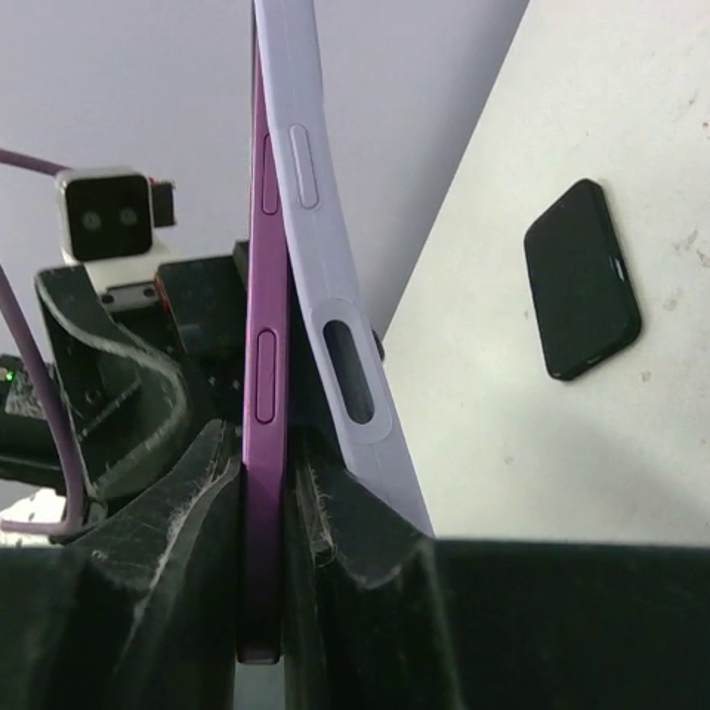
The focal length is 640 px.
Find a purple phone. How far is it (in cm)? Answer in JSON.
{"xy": [264, 428], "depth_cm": 11.8}
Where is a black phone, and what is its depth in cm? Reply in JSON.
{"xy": [577, 269], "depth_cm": 46.5}
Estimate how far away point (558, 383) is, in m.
0.47
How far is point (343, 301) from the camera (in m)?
0.12
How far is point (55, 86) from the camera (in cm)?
64.4
